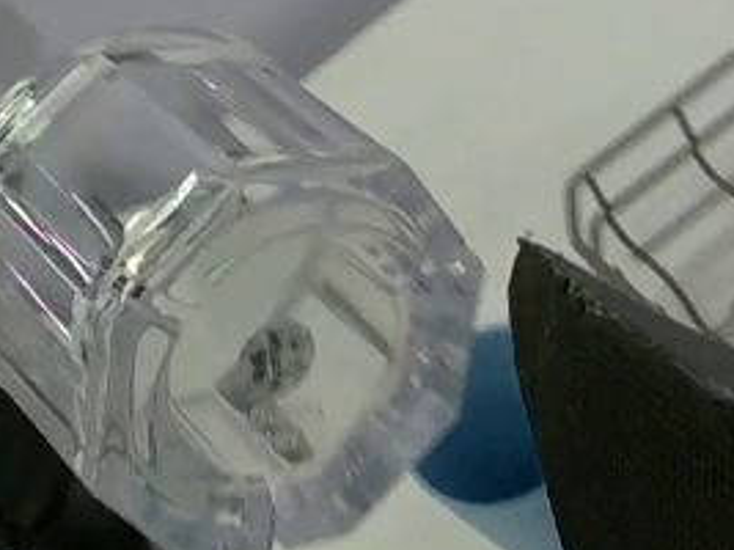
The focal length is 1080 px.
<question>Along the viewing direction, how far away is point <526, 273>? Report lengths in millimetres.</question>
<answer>It's 150 millimetres away.</answer>
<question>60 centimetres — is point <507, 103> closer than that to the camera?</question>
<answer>No.</answer>
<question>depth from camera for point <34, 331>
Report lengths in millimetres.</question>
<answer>About 156 millimetres.</answer>
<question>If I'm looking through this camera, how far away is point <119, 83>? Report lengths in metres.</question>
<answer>Close to 0.164 metres.</answer>
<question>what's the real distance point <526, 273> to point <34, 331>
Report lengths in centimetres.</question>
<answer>Around 7.1 centimetres, point to point.</answer>
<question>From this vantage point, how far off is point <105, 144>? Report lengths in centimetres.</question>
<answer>It's about 15.5 centimetres away.</answer>
